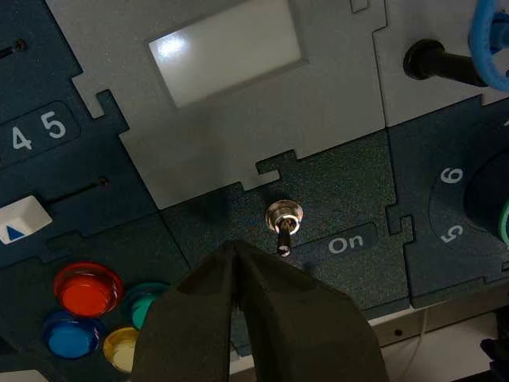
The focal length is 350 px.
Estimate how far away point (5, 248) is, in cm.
15.2
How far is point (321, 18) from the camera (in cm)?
11.7
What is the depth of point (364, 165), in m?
0.144
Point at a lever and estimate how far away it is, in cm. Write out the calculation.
Location: (284, 230)
Endpoints: (266, 221), (297, 231)
Span in pixels = √((297 - 266)² + (231 - 221)²) = 33 px
Actual span ≈ 1.4 cm
Depth = focal length × actual span / span in pixels = 350 × 1.4 / 33 = 14.8 cm
